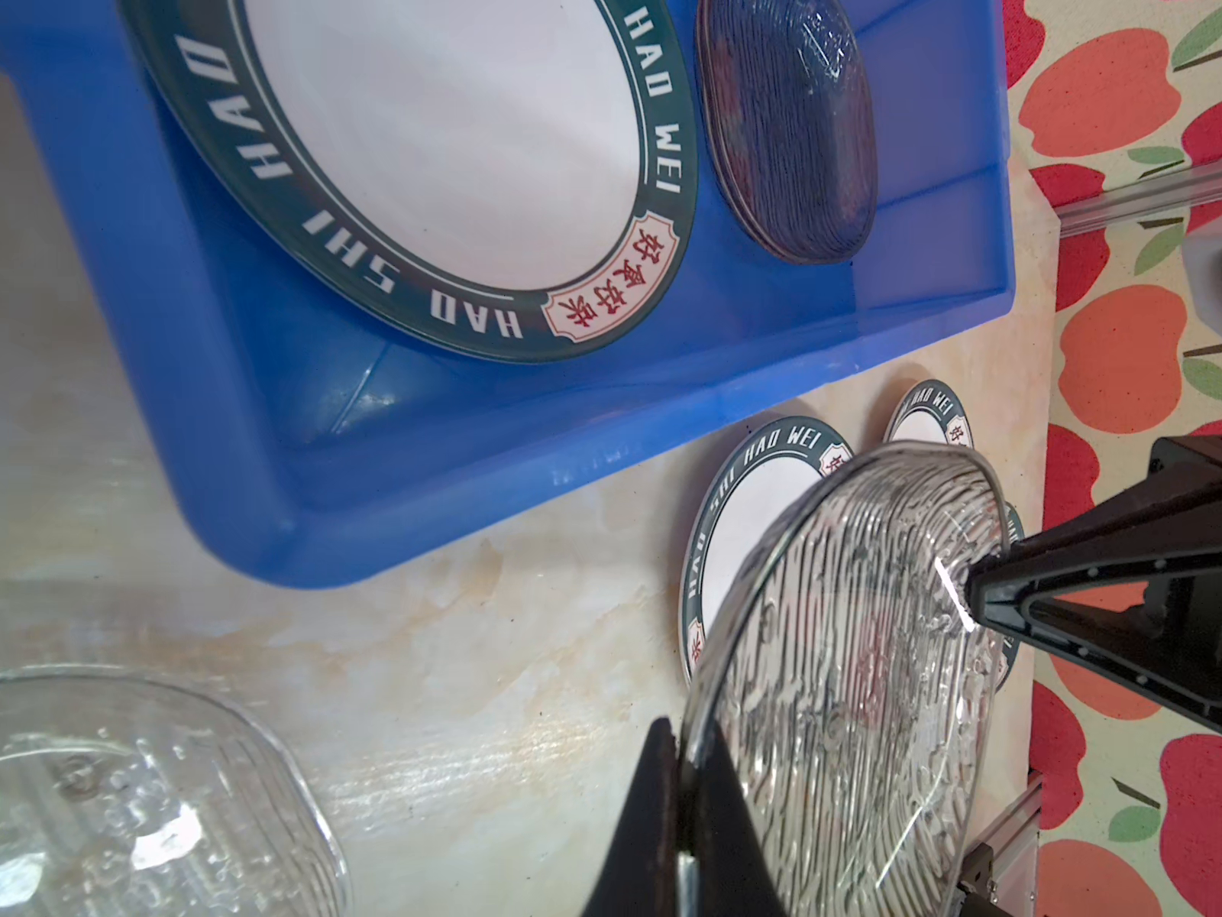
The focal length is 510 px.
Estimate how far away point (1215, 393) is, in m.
0.618
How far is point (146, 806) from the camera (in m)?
0.139
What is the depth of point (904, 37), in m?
0.296
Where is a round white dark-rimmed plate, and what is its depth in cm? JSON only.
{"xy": [457, 147], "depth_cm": 17.4}
